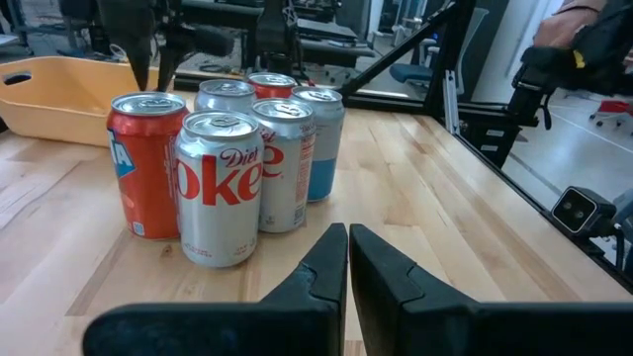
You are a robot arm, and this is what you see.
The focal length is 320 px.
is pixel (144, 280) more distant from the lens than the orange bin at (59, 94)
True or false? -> False
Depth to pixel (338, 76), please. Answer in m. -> 1.186
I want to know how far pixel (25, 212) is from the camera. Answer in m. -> 0.299
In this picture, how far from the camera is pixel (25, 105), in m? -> 0.381
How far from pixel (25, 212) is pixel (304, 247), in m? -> 0.265
